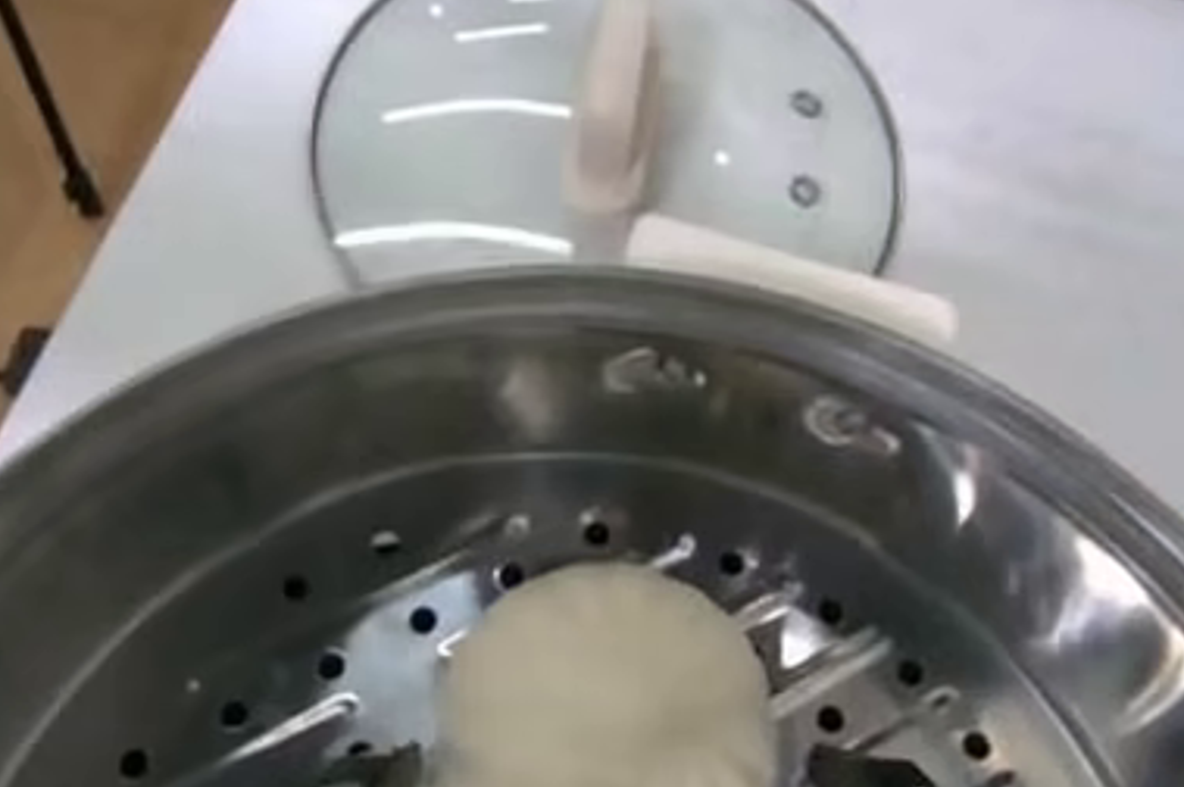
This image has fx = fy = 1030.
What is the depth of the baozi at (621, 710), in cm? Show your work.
Physical size ≈ 7.1 cm
Edges: (438, 710), (773, 710)
Size in pixels = 773 − 438 = 335 px
Depth = focal length × physical size / size in pixels = 1030 × 7.1 / 335 = 21.8 cm
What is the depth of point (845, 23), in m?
0.524
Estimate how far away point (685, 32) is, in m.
0.510
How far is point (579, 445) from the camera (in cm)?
26.1
